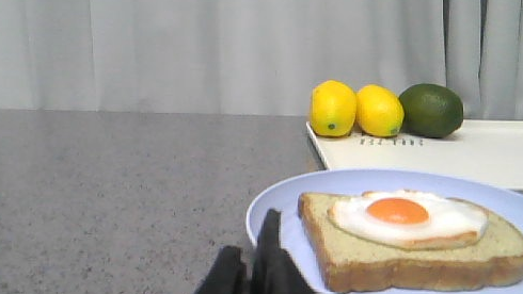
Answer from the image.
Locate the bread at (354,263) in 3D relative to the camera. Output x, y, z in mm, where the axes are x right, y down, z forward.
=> [57, 58, 311]
